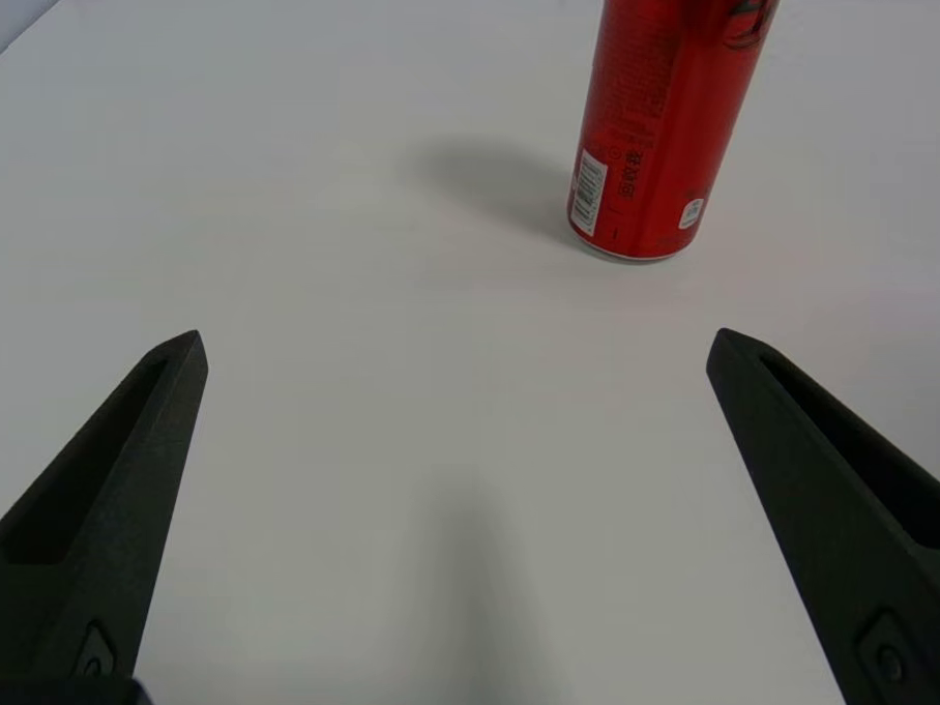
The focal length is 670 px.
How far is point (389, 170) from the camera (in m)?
0.342
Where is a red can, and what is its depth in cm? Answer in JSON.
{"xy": [659, 124], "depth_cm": 24.0}
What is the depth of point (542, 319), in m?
0.260
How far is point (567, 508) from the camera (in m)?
0.200
